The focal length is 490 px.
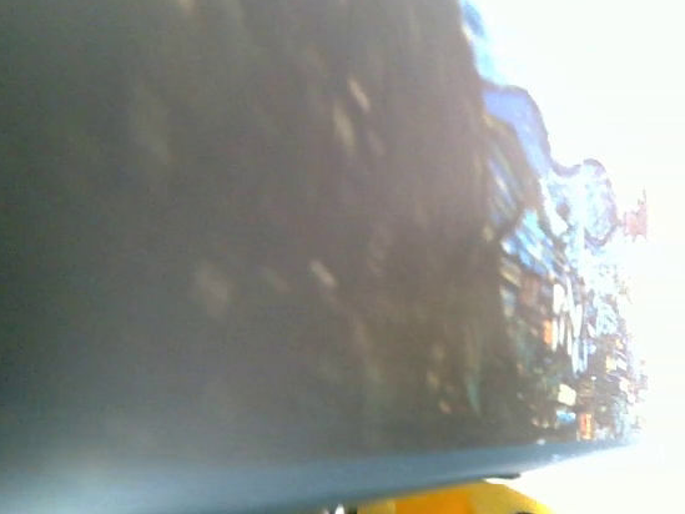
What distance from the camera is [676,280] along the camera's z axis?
536mm

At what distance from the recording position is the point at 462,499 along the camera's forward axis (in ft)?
0.228

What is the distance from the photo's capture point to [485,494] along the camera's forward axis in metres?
0.069

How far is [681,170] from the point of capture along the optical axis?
54.0 centimetres
